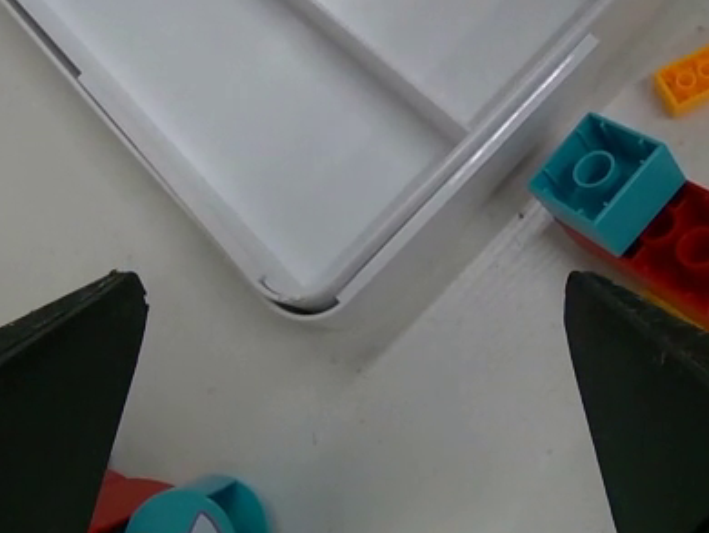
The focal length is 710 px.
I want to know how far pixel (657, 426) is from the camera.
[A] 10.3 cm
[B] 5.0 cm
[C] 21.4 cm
[A] 10.3 cm

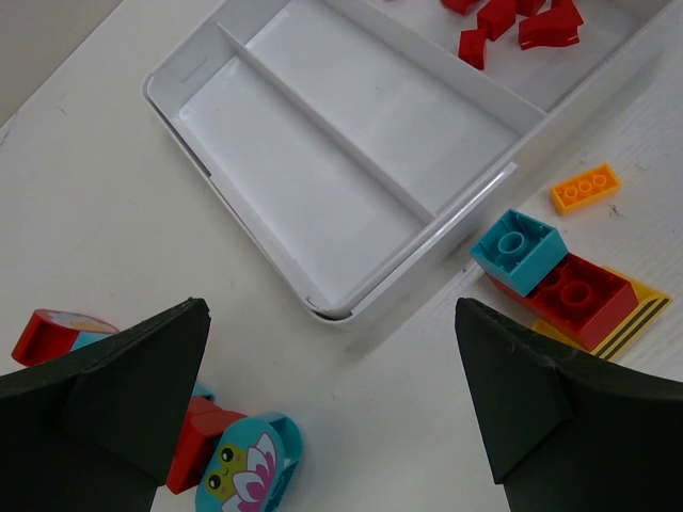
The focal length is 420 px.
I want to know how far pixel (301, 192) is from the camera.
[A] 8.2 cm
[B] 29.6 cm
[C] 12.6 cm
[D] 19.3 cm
[B] 29.6 cm

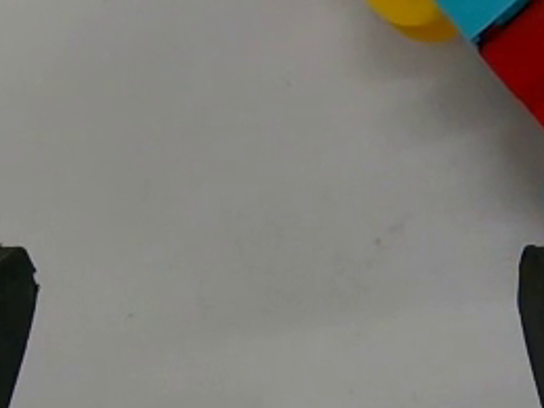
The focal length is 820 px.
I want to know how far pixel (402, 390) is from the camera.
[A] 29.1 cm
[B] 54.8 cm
[A] 29.1 cm

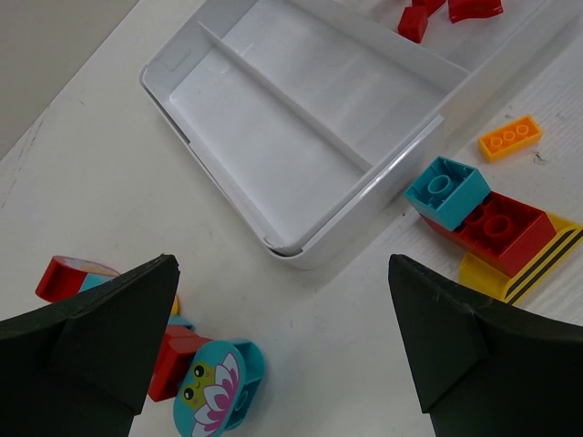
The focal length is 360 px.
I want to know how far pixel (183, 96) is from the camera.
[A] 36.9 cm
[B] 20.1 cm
[A] 36.9 cm

